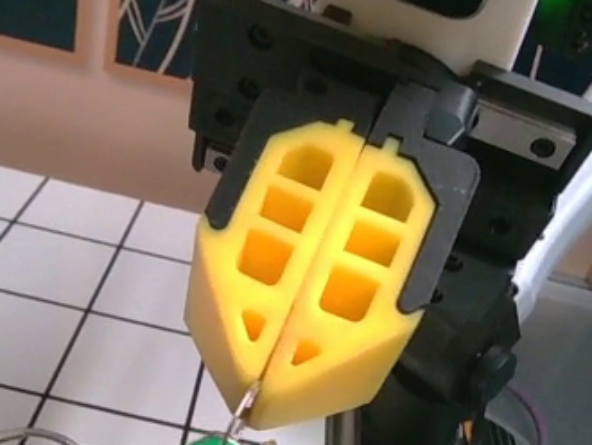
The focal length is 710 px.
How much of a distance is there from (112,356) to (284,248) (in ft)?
1.331

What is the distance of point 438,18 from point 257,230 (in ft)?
0.233

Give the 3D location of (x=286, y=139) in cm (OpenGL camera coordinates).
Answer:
(-0.2, 1.8, -15.9)

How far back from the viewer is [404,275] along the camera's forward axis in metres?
0.148

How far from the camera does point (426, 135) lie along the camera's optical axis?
0.532 ft

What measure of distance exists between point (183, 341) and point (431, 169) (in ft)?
1.398

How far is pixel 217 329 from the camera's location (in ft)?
0.468

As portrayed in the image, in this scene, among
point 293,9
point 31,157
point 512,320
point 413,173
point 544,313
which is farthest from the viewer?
point 31,157

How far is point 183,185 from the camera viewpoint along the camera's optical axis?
2.578 feet

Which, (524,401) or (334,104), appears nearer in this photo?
(334,104)

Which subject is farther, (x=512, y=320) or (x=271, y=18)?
(x=512, y=320)

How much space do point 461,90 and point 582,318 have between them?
0.628 meters

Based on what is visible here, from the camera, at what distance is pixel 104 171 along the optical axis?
0.777 metres

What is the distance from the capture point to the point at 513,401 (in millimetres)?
585

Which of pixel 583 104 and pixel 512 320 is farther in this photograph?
pixel 512 320

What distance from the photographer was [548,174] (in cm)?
18.7

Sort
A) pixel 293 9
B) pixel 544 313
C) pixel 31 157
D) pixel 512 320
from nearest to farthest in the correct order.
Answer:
pixel 293 9
pixel 512 320
pixel 544 313
pixel 31 157

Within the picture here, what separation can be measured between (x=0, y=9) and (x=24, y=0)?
27 millimetres

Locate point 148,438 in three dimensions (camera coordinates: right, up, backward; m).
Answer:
(-0.099, -0.144, -0.459)

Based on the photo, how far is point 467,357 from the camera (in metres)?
0.422

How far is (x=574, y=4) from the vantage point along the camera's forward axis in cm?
26.2

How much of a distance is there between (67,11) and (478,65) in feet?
2.030

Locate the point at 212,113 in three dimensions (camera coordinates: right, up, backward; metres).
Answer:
(-0.023, 0.030, -0.199)
